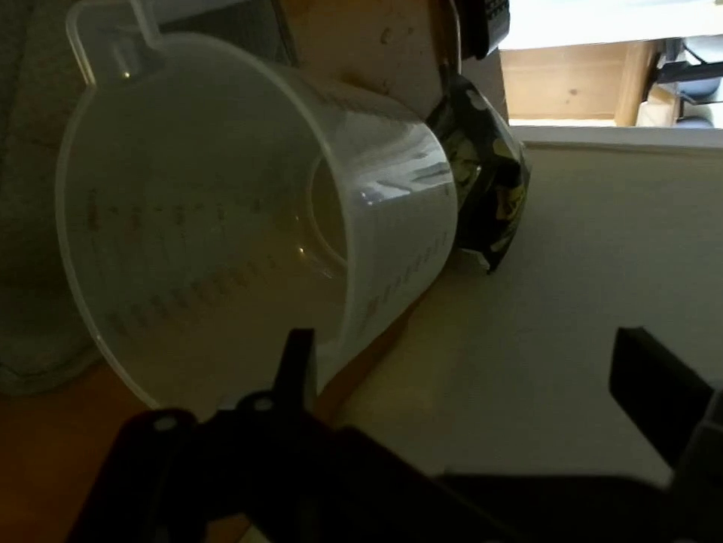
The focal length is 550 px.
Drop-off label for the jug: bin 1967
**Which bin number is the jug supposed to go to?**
The jug should go to bin 1967.

**What's the z-distance of the plastic jar located at x=247, y=219 from the camera? Use millimetres.**
280 mm

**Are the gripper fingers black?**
Yes, they're black.

**please estimate depth for the spot at pixel x=571, y=237
Use millimetres.**
473 mm

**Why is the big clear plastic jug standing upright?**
It isn't upright, it's tipped on its side in this view with the opening facing the camera.

**Which one is more in the foreground, the spot at pixel x=119, y=345 or the spot at pixel x=13, y=151?**
the spot at pixel x=13, y=151

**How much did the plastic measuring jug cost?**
Can't tell from a photo.

